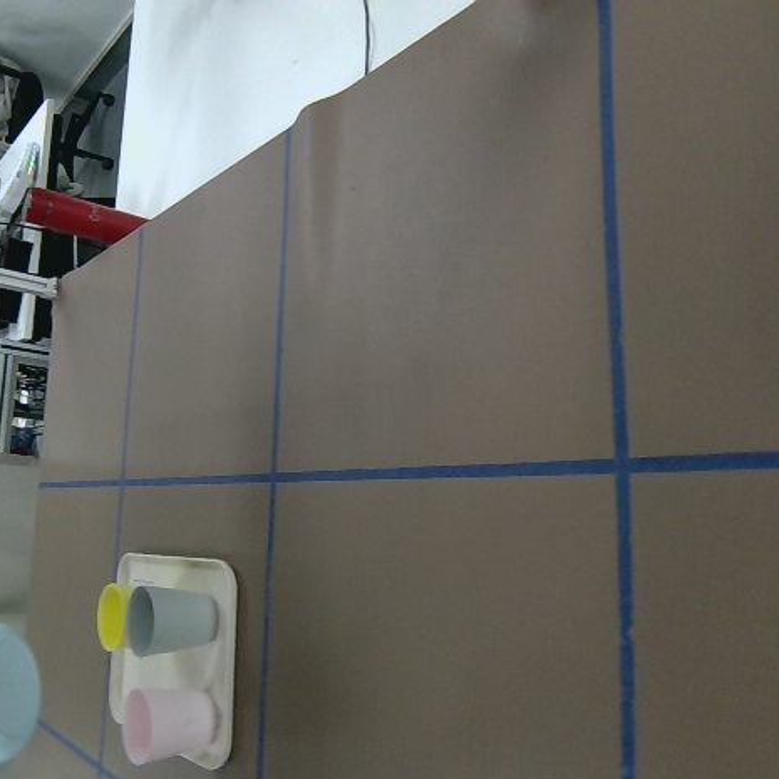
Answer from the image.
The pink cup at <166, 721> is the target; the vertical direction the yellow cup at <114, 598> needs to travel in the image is down.
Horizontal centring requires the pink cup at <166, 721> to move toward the right.
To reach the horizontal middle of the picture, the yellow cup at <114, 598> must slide right.
